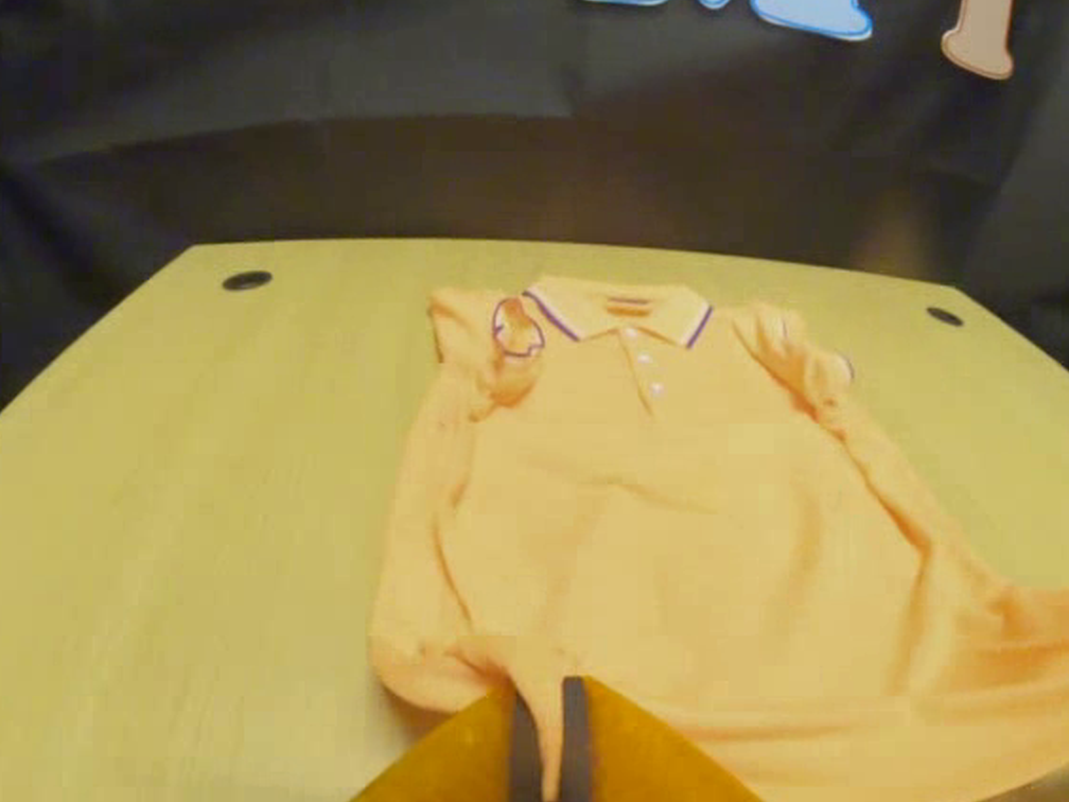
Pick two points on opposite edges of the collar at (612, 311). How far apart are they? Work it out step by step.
Actual size: about 17.3 cm
Edges: (537, 305), (710, 319)
Apparent size = sqrt((710 - 537)^2 + (319 - 305)^2) = 174 px
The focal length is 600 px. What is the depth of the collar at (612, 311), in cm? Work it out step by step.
Distance = focal length * actual size / apparent size = 600 * 17.3 / 174 = 59.7 cm
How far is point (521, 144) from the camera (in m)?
0.678
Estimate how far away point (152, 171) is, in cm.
65.4
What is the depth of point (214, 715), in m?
0.216
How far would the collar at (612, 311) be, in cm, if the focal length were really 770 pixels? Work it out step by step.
Distance = focal length * actual size / apparent size = 770 * 17.3 / 174 = 76.6 cm
